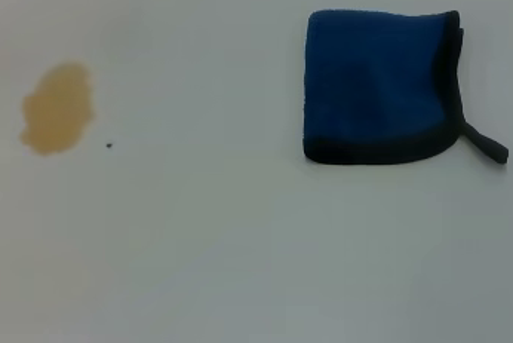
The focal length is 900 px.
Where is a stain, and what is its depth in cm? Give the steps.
Location: (57, 110)
Opposite edges: (24, 112), (90, 105)
Apparent size = √((90 - 24)² + (112 - 105)²) = 66 px
True size ≈ 4.5 cm
Depth = focal length · true size / apparent size = 900 · 4.5 / 66 = 61.4 cm
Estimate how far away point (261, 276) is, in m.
0.539
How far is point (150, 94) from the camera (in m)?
0.620
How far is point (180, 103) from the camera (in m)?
0.615
